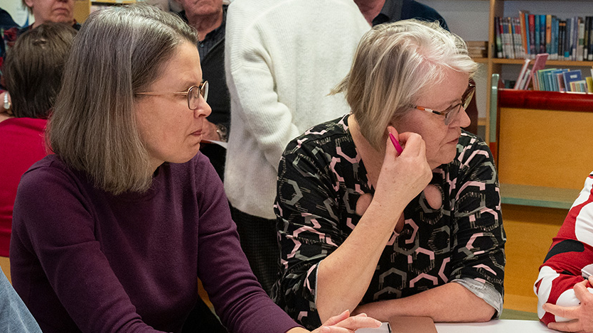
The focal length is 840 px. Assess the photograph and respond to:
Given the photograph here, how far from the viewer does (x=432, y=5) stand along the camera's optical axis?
239 inches

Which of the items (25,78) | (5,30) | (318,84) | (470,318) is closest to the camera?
(470,318)

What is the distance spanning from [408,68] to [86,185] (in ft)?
2.43

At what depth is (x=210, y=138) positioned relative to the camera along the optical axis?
9.40 ft

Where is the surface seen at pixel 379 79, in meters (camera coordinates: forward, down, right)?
(1.94, -0.20, 0.19)

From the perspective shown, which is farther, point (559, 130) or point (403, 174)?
point (559, 130)

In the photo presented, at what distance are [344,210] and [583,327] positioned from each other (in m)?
0.62

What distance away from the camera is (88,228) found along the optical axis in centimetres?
167

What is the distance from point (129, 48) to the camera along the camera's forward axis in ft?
5.74

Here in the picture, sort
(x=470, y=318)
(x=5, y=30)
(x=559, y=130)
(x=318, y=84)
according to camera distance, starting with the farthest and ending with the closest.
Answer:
(x=5, y=30)
(x=559, y=130)
(x=318, y=84)
(x=470, y=318)

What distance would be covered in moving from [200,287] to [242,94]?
732 mm

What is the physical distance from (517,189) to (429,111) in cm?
193

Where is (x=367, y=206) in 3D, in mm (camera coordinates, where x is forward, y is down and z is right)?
(1947, 92, 167)

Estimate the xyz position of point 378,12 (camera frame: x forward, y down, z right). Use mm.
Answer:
(3708, -672, 362)

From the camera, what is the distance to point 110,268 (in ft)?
5.49

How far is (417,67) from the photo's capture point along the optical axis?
1907mm

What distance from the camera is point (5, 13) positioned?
4901 millimetres

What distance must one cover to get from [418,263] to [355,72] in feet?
1.58

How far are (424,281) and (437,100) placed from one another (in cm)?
43

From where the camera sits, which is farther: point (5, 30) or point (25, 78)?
point (5, 30)

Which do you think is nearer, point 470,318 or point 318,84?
point 470,318

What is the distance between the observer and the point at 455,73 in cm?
192

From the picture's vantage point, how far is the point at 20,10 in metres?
10.0
